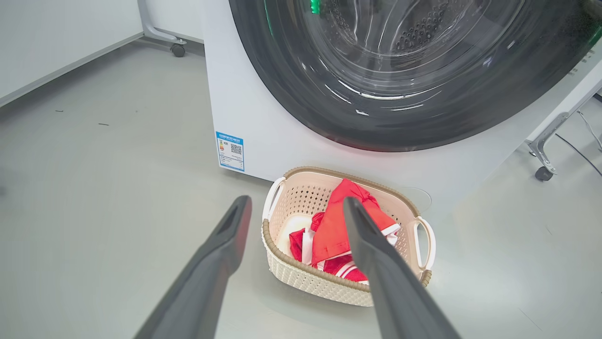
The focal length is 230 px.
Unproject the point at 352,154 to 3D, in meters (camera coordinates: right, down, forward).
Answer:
(0.097, -0.049, 0.441)

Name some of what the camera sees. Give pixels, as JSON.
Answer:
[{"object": "caster", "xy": [178, 50]}, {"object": "washing machine", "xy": [263, 113]}, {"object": "blue label", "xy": [230, 150]}]

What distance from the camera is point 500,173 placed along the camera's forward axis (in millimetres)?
793

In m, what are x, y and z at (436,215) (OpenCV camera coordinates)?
(0.288, 0.077, 0.489)

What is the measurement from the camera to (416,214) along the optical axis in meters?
0.41

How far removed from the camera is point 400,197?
17.18 inches

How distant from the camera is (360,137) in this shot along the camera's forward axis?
1.287 ft

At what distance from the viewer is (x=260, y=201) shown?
0.53 m

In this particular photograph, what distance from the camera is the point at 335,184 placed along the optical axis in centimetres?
46.7

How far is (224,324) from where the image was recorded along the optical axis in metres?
0.36

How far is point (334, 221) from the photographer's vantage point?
0.40 m
